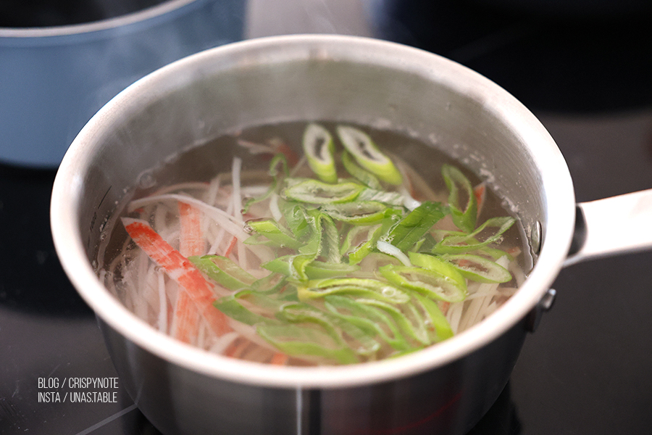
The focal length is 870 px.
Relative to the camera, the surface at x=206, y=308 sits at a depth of 31 centimeters.
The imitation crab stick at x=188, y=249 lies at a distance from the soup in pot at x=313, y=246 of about 5 centimeters.
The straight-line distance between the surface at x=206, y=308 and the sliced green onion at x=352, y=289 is 5 centimeters.
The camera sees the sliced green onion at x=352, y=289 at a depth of 31 centimeters.
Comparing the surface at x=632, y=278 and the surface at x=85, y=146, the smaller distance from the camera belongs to the surface at x=85, y=146.
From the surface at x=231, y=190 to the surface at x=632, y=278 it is 18 centimeters.
